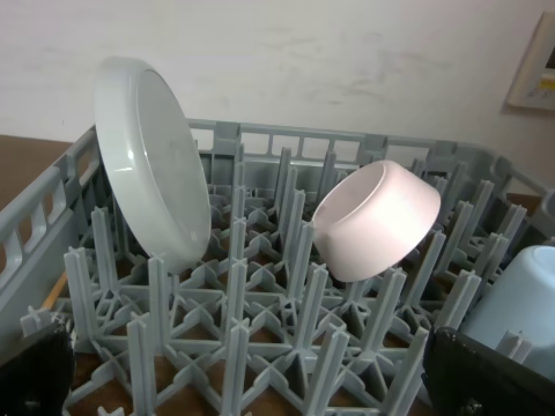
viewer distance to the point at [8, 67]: 55 centimeters
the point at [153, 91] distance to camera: 30 centimeters
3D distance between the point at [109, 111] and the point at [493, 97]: 55 centimeters
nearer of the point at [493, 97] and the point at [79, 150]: the point at [79, 150]
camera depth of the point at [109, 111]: 24 centimeters
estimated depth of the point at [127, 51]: 54 centimeters
